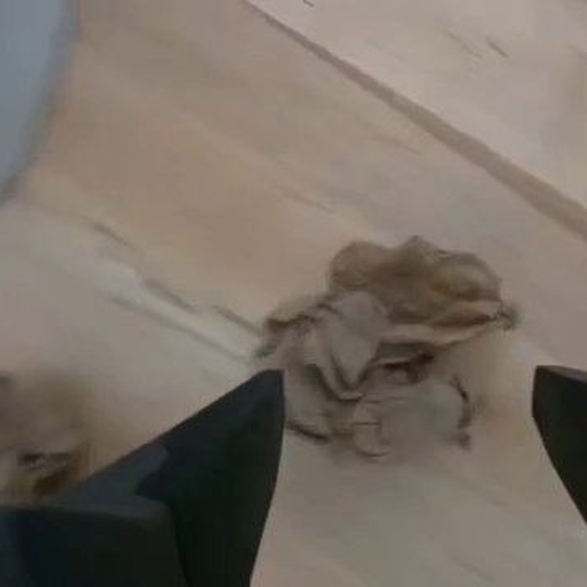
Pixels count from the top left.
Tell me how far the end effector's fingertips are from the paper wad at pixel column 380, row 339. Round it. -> ~4 cm
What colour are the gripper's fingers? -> The gripper's fingers are black.
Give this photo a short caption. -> Crumpled brown wads on a wooden surface
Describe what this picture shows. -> A gripper's dark fingers are over a pale wooden surface with crumpled brown wads on it, and part of a rounded grey object shows at the upper left.
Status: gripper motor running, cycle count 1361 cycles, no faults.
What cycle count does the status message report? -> The status message reports 1361 cycles.
